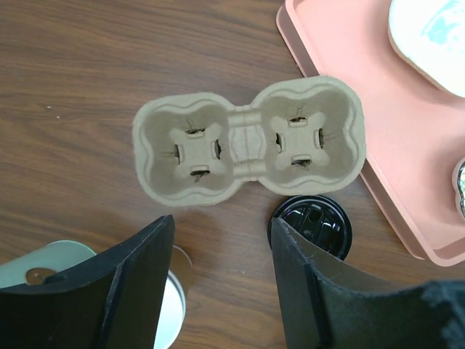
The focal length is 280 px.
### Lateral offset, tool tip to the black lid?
9.8 cm to the right

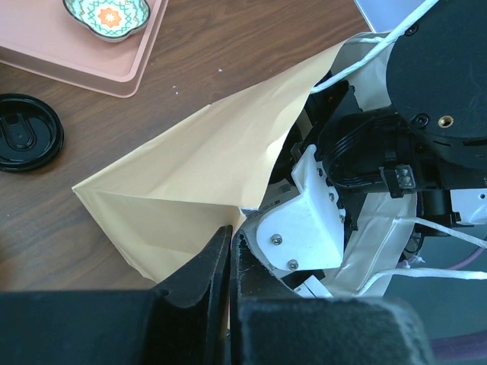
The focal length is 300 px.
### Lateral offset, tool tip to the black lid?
24.9 cm to the left

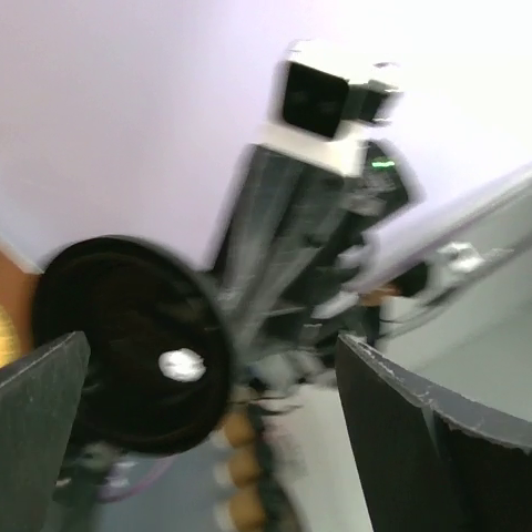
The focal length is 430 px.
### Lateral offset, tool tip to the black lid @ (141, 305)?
2.8 cm to the left

